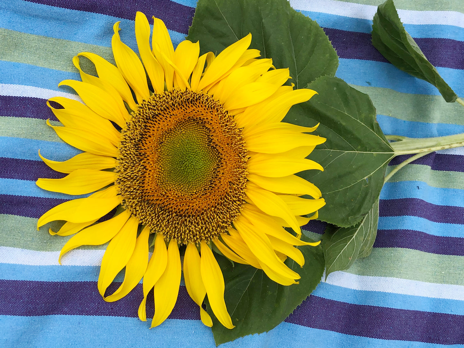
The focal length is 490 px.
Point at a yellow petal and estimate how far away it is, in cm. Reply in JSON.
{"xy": [154, 271], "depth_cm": 33.4}
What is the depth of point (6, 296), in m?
0.343
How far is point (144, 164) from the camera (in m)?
0.323
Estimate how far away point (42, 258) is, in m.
0.347
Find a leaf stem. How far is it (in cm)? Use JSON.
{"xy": [404, 164], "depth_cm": 40.0}
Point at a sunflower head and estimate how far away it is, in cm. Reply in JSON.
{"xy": [183, 167], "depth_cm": 32.0}
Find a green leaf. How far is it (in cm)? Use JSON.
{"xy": [345, 150], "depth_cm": 36.0}
